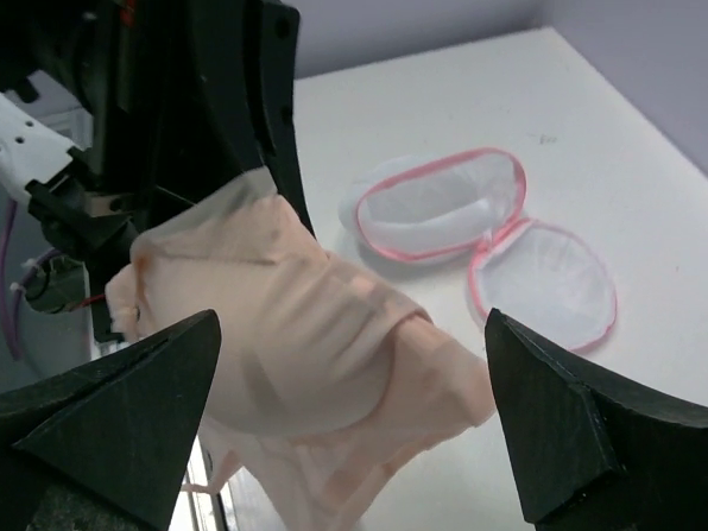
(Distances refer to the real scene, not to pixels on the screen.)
Q: Point (225, 242) from point (592, 37), distance?
A: approx. 79.8 centimetres
Q: how far apart point (517, 476) and the cups near (322, 337)
A: approx. 7.9 centimetres
Q: Calculate the distance from point (210, 236) to point (427, 168).
A: approx. 32.7 centimetres
Q: What's the camera's distance to the cups near (322, 337)?
A: approx. 16.9 centimetres
Q: Guess how far point (225, 242) is from the lens.
A: approx. 18.3 centimetres
